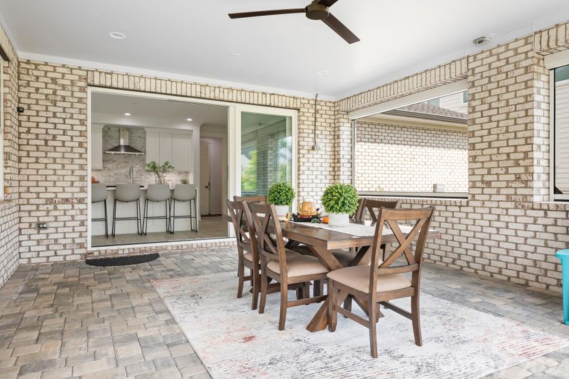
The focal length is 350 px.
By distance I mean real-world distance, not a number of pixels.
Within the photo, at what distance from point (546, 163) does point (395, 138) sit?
11.0 feet

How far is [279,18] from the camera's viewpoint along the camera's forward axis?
11.2 feet

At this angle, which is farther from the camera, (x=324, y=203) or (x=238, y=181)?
(x=238, y=181)

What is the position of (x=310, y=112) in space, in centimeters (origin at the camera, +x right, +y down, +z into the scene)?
(47, -139, 625)

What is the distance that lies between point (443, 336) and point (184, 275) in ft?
8.75

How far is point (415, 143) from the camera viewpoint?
690 centimetres

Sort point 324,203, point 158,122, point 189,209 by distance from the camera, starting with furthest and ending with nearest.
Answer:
point 158,122 → point 189,209 → point 324,203

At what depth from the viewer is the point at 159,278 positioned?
378 cm

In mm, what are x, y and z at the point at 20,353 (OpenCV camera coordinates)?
(-1556, 971, 2072)

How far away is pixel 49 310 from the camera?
9.21 feet

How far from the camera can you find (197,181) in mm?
9533

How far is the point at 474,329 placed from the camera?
244cm

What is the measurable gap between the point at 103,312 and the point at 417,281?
2363mm

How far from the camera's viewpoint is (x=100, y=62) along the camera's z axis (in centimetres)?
465

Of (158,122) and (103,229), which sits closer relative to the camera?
(103,229)

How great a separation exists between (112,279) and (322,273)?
246 centimetres

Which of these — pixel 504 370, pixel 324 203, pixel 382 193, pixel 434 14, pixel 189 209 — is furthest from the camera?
pixel 189 209

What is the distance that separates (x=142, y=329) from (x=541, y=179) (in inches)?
152

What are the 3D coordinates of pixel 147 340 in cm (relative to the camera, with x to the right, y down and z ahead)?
(-89, 98, 228)

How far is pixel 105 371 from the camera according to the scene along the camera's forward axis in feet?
6.18

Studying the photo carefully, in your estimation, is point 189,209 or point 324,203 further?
point 189,209

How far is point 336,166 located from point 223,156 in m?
5.30

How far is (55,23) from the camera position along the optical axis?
139 inches
